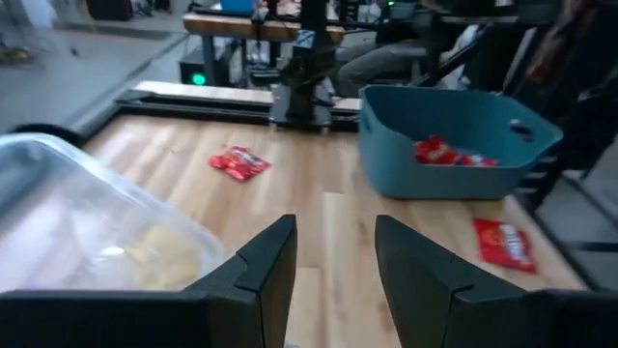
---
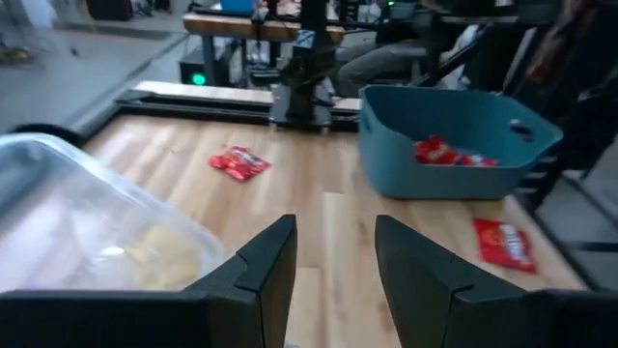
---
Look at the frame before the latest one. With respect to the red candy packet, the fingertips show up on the left side of the frame.
